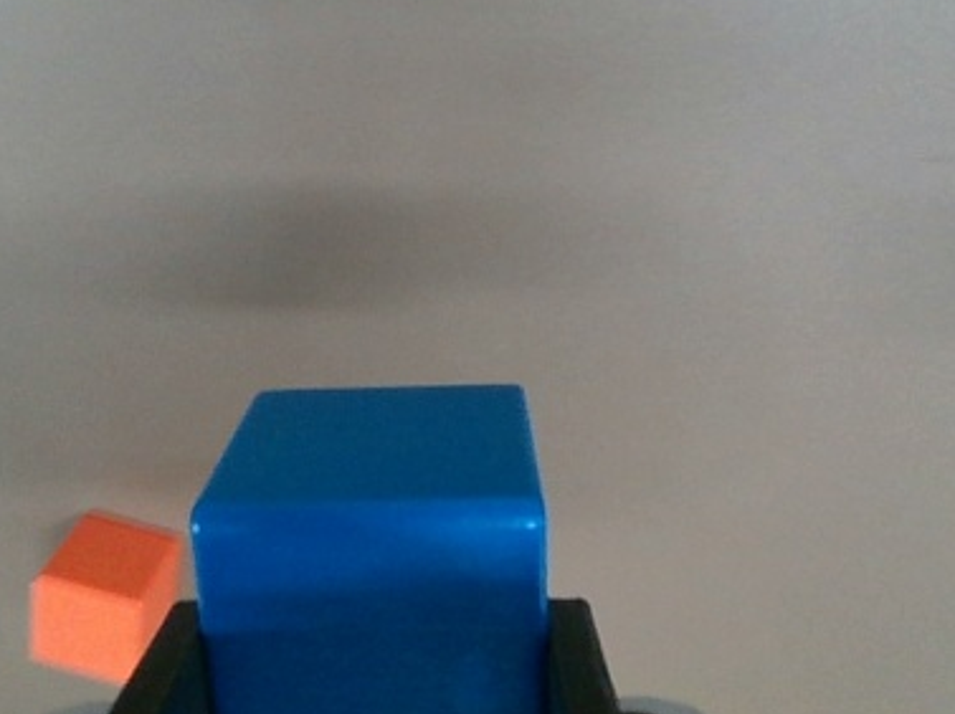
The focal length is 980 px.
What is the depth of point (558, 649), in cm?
13.8
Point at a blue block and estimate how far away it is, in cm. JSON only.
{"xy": [368, 522], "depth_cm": 13.4}
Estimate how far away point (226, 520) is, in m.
0.14
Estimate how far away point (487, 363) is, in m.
0.40
